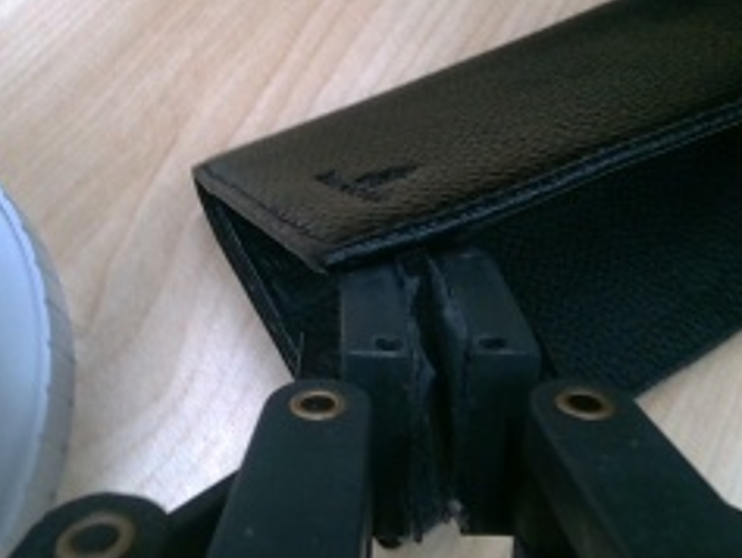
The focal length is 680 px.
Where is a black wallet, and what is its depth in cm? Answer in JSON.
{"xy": [671, 114], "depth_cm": 11.5}
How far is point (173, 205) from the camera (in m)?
0.18
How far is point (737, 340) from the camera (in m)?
0.17
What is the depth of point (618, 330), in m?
0.17
